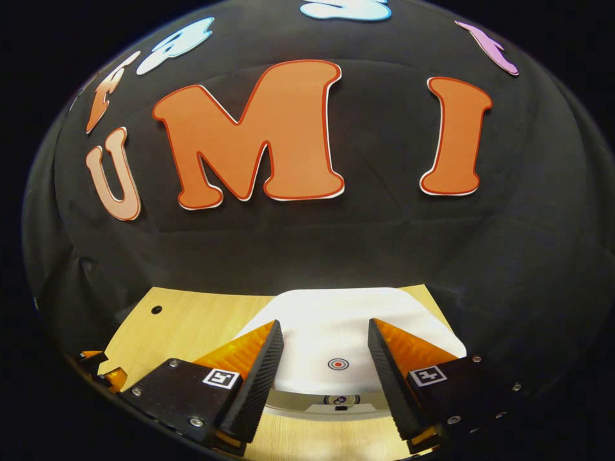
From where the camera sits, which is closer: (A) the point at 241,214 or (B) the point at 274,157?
(B) the point at 274,157

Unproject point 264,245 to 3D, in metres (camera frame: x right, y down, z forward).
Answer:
(-0.097, 0.038, 0.449)

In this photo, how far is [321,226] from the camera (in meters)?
0.402

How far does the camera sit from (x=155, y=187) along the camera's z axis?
353 millimetres

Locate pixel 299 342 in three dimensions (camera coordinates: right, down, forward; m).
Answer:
(-0.009, 0.115, 0.160)

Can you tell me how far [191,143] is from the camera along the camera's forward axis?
29.2cm

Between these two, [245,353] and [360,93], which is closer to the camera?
[245,353]

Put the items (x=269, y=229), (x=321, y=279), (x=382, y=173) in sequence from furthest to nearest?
(x=321, y=279), (x=269, y=229), (x=382, y=173)

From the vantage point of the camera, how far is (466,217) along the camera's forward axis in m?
0.366

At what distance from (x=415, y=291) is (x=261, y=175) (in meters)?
0.570

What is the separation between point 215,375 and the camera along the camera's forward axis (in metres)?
0.062

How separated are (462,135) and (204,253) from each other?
2.169ft

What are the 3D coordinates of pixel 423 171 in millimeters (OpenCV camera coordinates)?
(208, -122, 313)

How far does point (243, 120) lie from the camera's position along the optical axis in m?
0.272

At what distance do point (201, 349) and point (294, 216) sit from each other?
0.496 metres

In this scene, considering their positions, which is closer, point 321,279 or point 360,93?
point 360,93

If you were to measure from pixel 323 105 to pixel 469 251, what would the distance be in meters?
0.535

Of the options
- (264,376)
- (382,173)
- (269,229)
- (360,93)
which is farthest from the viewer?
(269,229)

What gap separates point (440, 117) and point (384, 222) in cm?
26.1

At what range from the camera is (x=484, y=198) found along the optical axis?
12.98 inches

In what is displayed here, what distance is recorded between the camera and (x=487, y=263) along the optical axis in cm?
41.0

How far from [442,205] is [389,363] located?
389 mm

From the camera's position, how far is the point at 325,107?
0.849 ft
